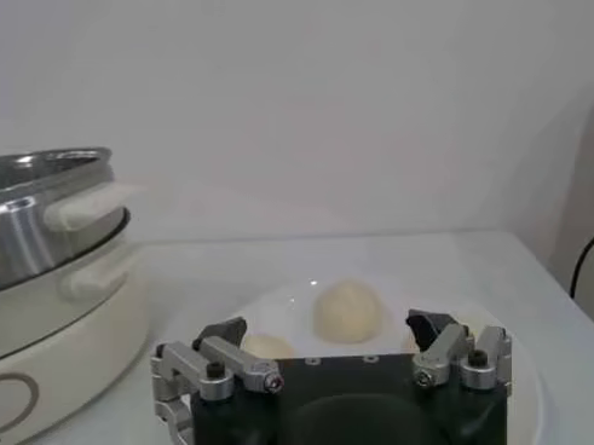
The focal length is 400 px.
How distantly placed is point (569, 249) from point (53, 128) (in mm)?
944

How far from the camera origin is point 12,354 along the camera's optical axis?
34.4 cm

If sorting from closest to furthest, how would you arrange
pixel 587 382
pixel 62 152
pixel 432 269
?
pixel 587 382 < pixel 62 152 < pixel 432 269

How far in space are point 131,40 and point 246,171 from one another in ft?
0.89

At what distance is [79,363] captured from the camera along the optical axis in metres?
0.38

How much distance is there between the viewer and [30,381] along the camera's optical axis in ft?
1.15

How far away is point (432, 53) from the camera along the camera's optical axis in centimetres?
58.4

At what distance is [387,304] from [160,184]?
0.47m

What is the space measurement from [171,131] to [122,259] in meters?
0.35

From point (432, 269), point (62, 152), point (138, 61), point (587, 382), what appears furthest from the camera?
point (138, 61)

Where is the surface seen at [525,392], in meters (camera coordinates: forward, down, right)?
(0.330, 0.145, 0.196)

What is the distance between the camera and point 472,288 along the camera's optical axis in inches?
20.15

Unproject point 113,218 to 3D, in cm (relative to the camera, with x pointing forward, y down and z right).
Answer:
(42.8, -0.4, -19.6)

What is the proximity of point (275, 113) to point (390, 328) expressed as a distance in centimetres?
38.9

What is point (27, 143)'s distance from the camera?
2.443ft

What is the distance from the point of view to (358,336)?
42.9 centimetres

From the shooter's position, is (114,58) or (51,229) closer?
(51,229)

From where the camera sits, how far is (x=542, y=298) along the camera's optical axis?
0.47m

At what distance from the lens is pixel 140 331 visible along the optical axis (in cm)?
46.1

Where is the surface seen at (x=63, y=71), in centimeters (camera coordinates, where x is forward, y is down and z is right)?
(68.6, -25.5, -39.6)

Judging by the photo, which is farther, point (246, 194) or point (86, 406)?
point (246, 194)

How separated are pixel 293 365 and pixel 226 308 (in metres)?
0.38

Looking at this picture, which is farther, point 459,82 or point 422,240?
point 422,240
